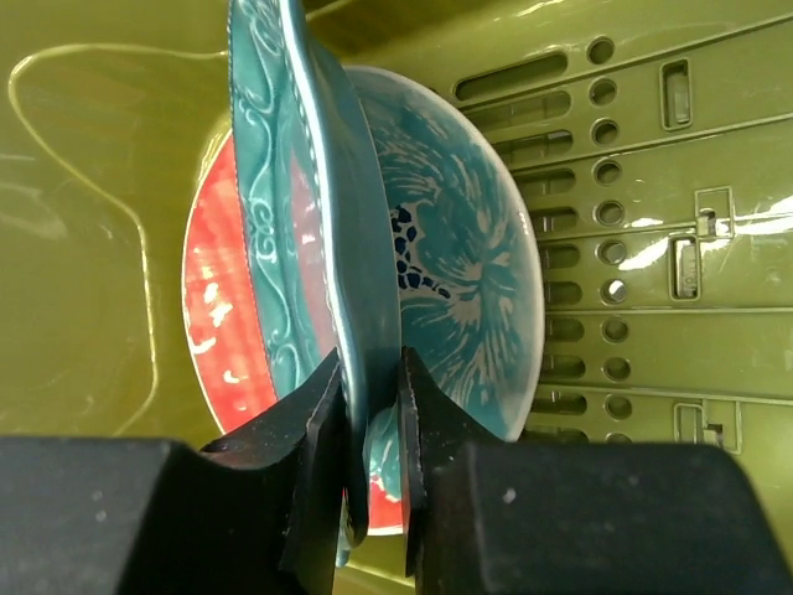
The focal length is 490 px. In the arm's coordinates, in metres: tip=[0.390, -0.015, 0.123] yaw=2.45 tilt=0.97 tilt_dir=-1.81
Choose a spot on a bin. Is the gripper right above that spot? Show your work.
Bin: at (657, 163)
Where the gripper would land: (427, 347)
Gap right in the image ≈ 0.068 m
Gap up in the image ≈ 0.070 m
Image right, in the arm's axes = (cos(yaw), sin(yaw)) = (cos(2.45), sin(2.45)) = (-0.770, 0.638)
Image up, in the arm's axes = (-sin(yaw), cos(yaw)) = (-0.638, -0.770)
Move = gap right × image right + gap up × image up = 0.068 × (-0.770, 0.638) + 0.070 × (-0.638, -0.770) = (-0.097, -0.011) m
New position = tip + move = (0.390, -0.015) + (-0.097, -0.011) = (0.293, -0.026) m
Distance to move = √((-0.097)² + (-0.011)²) = 0.098 m
Lined up (within 0.02 m)? 0.098 ≥ 0.02, so no
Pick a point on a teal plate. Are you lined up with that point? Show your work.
Teal plate: at (279, 223)
Where the gripper would land: (427, 347)
Gap right in the image ≈ -0.042 m
Gap up in the image ≈ 0.043 m
Image right, in the arm's axes = (cos(yaw), sin(yaw)) = (cos(2.45), sin(2.45)) = (-0.770, 0.638)
Image up, in the arm's axes = (-sin(yaw), cos(yaw)) = (-0.638, -0.770)
Move = gap right × image right + gap up × image up = -0.042 × (-0.770, 0.638) + 0.043 × (-0.638, -0.770) = (0.005, -0.060) m
New position = tip + move = (0.390, -0.015) + (0.005, -0.060) = (0.395, -0.075) m
Distance to move = √(0.005² + (-0.060)²) = 0.060 m
Lined up (within 0.02 m)? 0.060 ≥ 0.02, so no
